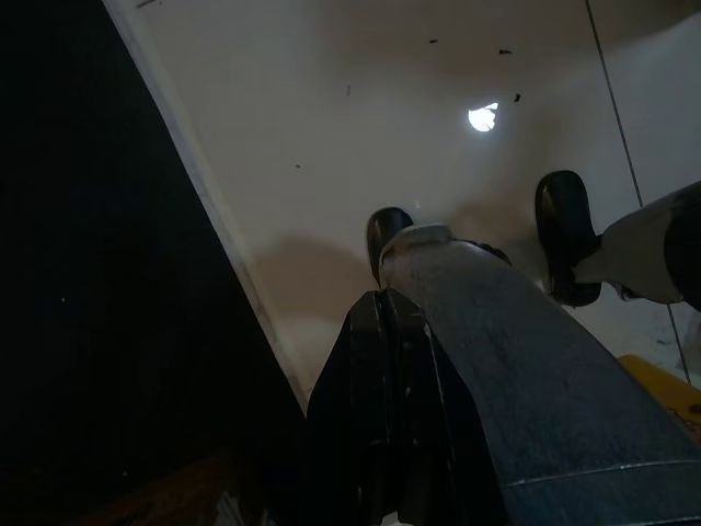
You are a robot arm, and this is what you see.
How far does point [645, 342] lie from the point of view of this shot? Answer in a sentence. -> The camera sees point [645, 342] at a depth of 0.697 meters.
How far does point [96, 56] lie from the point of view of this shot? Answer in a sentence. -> The camera sees point [96, 56] at a depth of 0.586 meters.
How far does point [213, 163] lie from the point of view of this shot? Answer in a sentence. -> The camera sees point [213, 163] at a depth of 0.608 meters.
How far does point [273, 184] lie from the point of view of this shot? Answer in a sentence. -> The camera sees point [273, 184] at a depth of 0.613 meters.
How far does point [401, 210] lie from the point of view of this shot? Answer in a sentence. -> The camera sees point [401, 210] at a depth of 0.620 meters.
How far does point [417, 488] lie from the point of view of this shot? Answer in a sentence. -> The camera sees point [417, 488] at a depth of 0.069 meters.
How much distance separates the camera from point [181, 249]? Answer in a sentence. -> Point [181, 249] lies at roughly 0.620 meters from the camera.
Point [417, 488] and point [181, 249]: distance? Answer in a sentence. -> Point [181, 249] lies at a distance from point [417, 488] of about 0.610 meters.
